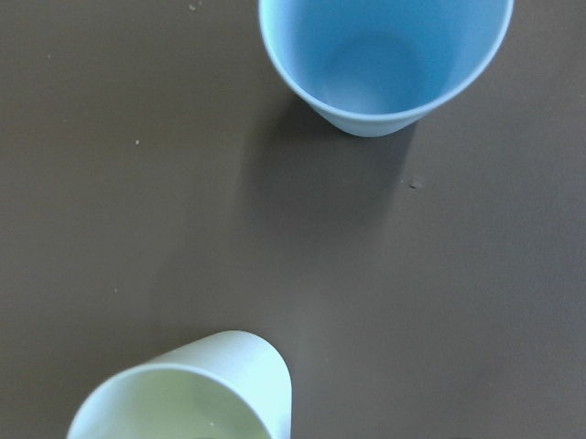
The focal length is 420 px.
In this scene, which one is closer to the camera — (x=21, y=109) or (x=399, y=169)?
(x=399, y=169)

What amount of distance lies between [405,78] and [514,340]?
13.7 centimetres

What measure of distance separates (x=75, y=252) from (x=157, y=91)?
100mm

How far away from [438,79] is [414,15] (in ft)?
0.099

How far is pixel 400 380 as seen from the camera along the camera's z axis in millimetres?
209

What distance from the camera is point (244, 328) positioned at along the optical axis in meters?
0.220

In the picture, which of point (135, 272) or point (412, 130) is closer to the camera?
point (412, 130)

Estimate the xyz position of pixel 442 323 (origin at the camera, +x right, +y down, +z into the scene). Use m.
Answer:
(0.072, 0.051, 0.206)

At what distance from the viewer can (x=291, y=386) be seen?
0.709ft

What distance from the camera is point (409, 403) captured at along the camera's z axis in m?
0.208

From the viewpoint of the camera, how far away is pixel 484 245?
20.3cm

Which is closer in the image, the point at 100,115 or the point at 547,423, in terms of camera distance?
the point at 547,423

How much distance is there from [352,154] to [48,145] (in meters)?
0.168

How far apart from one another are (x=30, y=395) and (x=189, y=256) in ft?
0.403

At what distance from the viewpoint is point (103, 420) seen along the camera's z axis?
0.158 m

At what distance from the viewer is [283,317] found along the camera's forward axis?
0.217 meters

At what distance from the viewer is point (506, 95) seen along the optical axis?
0.202 m

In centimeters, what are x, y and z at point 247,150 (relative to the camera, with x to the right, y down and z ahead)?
(-2.4, -3.5, 22.0)

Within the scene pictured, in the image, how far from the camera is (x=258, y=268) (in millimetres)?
219

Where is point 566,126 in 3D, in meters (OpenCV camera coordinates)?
(0.128, -0.043, 0.199)

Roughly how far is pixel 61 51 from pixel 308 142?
14.8 cm
